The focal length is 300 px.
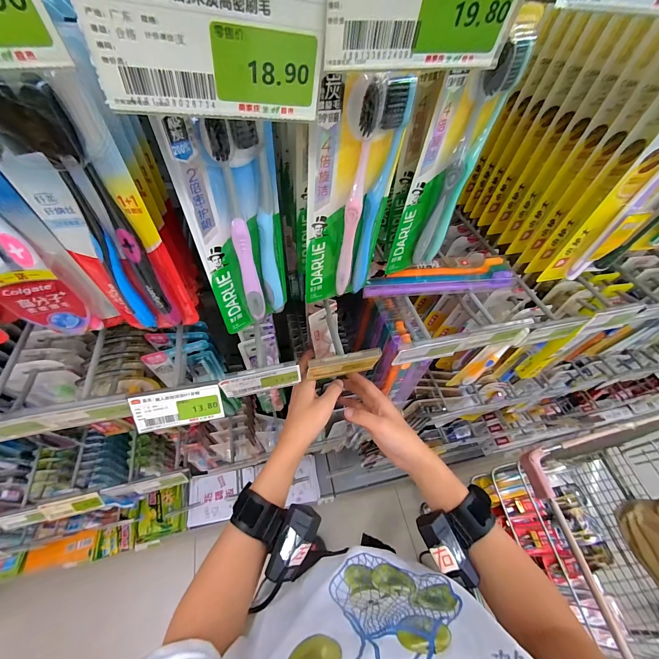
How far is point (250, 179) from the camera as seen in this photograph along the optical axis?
0.201 meters

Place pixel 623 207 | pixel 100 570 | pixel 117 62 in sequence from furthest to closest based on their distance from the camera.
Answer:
pixel 100 570
pixel 623 207
pixel 117 62

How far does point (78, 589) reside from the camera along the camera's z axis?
0.956 m

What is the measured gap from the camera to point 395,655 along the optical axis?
0.207m

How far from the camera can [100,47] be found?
0.329ft

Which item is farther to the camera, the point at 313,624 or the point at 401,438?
the point at 401,438

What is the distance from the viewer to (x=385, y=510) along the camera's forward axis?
3.788ft

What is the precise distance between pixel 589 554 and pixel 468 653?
0.844 meters

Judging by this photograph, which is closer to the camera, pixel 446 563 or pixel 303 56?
pixel 303 56

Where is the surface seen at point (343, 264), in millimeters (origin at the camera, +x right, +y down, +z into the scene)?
(13, -60, 276)

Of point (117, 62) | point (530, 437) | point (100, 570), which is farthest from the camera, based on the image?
point (530, 437)

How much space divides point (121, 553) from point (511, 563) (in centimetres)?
113.4

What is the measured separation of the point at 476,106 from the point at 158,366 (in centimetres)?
39.2

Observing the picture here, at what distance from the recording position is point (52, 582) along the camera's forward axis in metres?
0.960

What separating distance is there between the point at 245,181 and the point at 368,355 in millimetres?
203

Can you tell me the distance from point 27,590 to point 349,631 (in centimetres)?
136.6

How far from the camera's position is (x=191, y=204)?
18.9cm

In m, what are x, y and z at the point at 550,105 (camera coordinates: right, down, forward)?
(0.223, -0.226, 0.303)

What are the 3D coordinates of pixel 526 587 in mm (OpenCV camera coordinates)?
(192, 251, 292)

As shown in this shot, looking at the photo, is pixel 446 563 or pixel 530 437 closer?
pixel 446 563

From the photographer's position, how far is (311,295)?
30.9cm

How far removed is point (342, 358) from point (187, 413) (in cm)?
16.6

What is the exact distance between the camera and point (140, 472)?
54.7 centimetres
